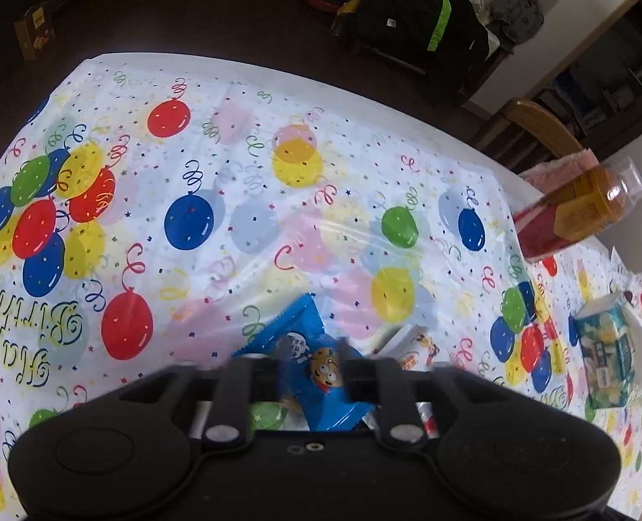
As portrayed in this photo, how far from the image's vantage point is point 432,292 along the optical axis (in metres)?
0.266

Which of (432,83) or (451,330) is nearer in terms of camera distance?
(451,330)

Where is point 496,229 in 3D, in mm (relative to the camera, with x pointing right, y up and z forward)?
(203, 37, 321)

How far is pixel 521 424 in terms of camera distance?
53 mm

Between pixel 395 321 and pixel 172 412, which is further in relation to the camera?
pixel 395 321

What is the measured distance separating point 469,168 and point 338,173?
7.01 inches

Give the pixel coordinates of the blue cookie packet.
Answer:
(305, 362)

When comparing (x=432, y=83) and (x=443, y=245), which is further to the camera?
(x=432, y=83)

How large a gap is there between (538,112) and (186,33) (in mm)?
1661

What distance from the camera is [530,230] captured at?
306 mm

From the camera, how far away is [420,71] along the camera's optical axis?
1.489 meters

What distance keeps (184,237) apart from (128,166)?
85 millimetres

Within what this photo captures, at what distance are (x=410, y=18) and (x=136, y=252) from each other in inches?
64.00

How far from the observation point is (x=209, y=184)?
234mm

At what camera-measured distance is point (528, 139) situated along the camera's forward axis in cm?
59.5

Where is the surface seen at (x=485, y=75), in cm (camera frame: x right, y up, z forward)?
(98.1, 110.7, 143.5)

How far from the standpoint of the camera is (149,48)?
3.719ft

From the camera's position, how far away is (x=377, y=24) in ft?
3.967
